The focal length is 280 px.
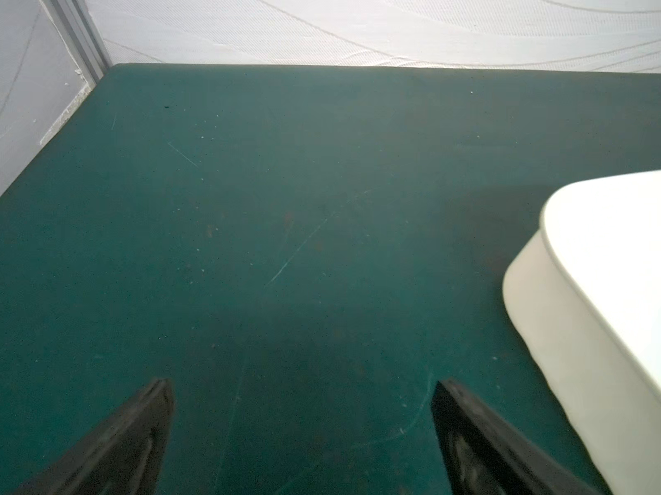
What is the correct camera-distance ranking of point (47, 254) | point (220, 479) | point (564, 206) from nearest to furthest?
point (220, 479)
point (564, 206)
point (47, 254)

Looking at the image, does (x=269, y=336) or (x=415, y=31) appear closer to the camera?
(x=269, y=336)

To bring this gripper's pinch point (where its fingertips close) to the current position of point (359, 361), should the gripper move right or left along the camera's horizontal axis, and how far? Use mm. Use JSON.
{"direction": "right", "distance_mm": 26}

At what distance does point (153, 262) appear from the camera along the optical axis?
188 mm

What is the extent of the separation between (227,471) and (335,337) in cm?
8.2

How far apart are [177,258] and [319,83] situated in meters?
0.27

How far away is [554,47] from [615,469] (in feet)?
1.47

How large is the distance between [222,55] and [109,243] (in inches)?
10.73

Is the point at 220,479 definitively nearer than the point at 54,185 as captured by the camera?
Yes

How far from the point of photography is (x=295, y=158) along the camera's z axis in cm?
26.0

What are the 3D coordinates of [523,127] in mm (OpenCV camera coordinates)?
(201, -119, 311)

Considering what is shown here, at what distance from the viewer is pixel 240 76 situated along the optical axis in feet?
1.13

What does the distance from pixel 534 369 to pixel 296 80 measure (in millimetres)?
354

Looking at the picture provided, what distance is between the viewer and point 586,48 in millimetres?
389

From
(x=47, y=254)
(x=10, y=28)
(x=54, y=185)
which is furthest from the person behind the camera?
(x=10, y=28)

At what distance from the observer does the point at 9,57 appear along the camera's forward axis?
24.7 cm

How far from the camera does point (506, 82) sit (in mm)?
369

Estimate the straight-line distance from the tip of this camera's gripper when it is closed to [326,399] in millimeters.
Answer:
63

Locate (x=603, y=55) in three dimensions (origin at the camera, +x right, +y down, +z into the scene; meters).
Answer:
(0.356, -0.237, 0.397)

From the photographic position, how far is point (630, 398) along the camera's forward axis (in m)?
0.12

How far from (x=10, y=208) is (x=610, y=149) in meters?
0.55

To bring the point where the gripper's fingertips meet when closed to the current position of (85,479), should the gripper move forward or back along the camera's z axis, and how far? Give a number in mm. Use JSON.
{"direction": "back", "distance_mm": 38}

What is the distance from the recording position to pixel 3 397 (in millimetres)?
136

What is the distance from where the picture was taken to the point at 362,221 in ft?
0.73

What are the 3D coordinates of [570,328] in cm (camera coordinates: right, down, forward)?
(11.1, 3.5, 14.2)

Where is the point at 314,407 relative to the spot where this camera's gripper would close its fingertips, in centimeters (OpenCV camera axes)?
(0.0, 3.2, 5.3)

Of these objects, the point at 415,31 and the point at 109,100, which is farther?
the point at 415,31
